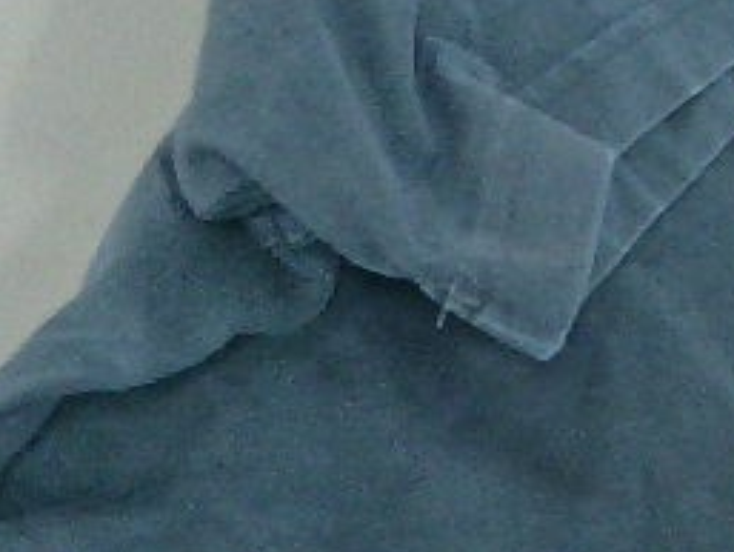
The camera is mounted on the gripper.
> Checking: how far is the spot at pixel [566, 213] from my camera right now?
~24.7 cm
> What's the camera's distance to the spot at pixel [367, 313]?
~25.6 cm
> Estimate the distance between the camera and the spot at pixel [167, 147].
~25.2 cm
